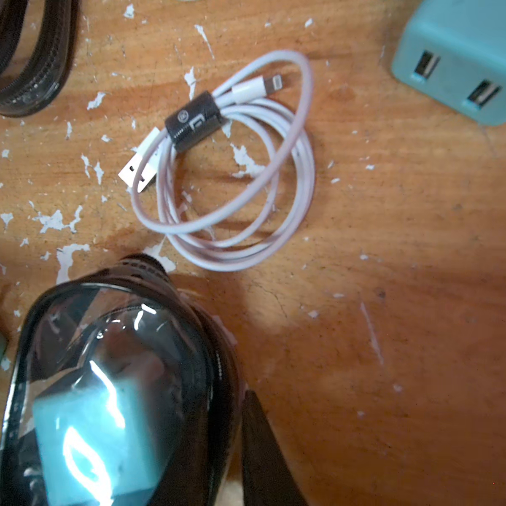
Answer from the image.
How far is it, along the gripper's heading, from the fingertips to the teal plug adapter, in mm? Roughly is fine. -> 28 millimeters
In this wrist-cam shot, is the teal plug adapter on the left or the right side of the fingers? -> right
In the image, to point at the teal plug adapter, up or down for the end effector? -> up
